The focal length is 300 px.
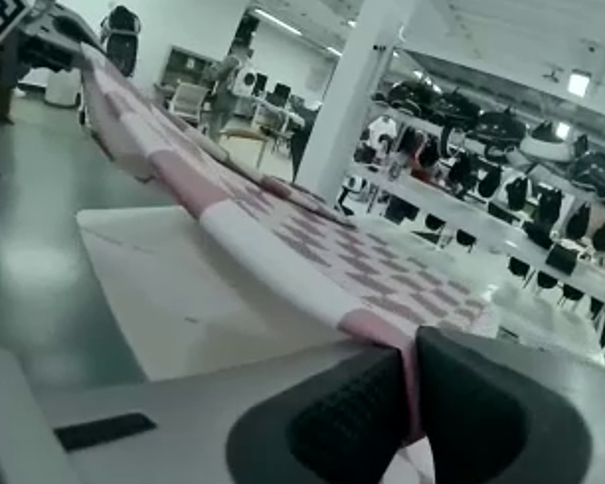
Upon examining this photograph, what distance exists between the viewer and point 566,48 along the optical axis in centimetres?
179.5

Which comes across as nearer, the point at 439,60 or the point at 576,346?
the point at 576,346

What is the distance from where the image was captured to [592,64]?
5.684 ft

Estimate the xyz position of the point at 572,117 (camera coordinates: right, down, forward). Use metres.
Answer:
(1.542, -0.700, 1.165)

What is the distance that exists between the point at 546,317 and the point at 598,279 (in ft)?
1.420

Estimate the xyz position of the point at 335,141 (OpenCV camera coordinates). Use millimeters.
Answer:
(180, -622, 1817)

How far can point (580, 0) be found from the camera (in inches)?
43.00

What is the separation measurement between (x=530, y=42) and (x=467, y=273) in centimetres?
278.5

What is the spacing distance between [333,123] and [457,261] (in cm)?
129.3

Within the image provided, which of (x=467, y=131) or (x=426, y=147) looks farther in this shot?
(x=426, y=147)

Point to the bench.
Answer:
(169, 271)

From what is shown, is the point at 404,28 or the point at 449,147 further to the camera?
the point at 404,28

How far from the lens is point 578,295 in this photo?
1.452 meters

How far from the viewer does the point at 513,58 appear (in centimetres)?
280.0

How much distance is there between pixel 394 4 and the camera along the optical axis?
1.418 m

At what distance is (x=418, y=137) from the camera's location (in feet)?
7.063

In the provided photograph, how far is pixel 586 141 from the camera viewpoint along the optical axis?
1247 mm

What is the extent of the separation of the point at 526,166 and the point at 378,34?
46.82 inches
